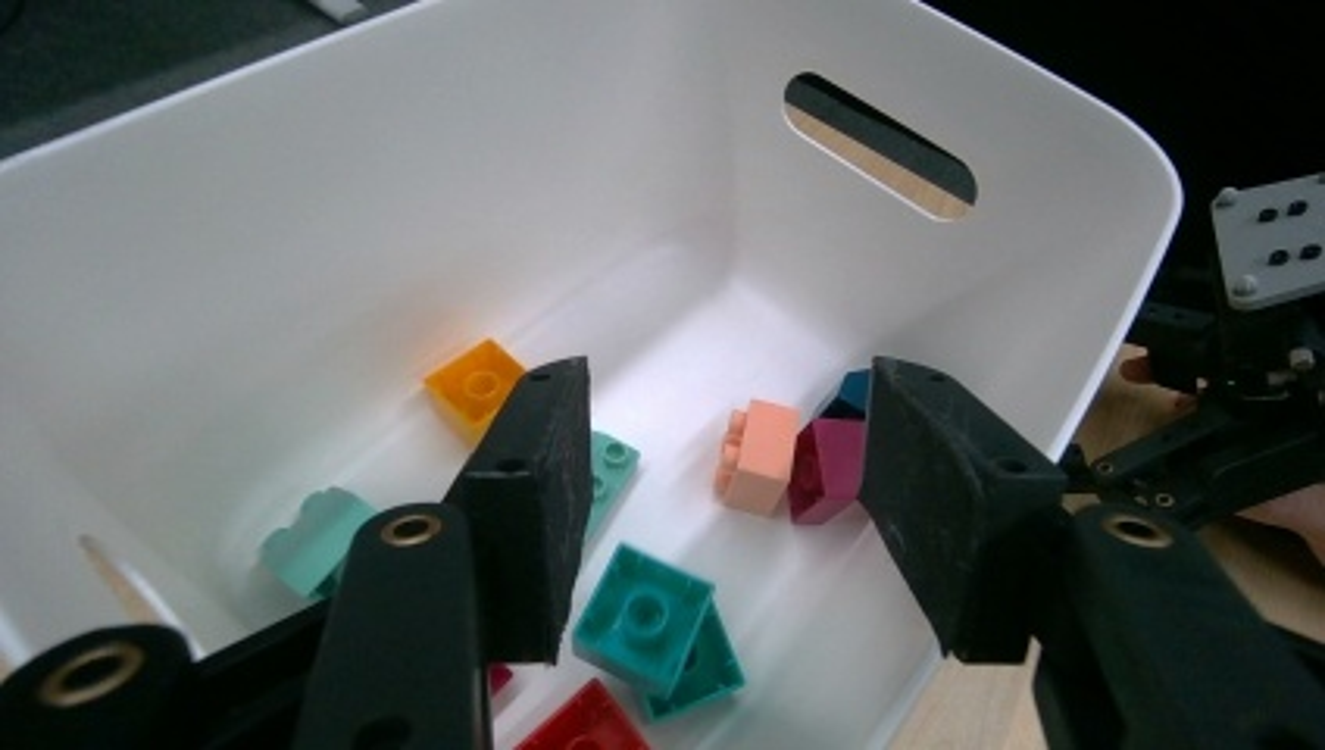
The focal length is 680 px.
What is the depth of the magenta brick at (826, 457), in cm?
25.7
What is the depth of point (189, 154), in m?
0.15
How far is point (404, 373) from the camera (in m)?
0.26
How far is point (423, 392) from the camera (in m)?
0.27
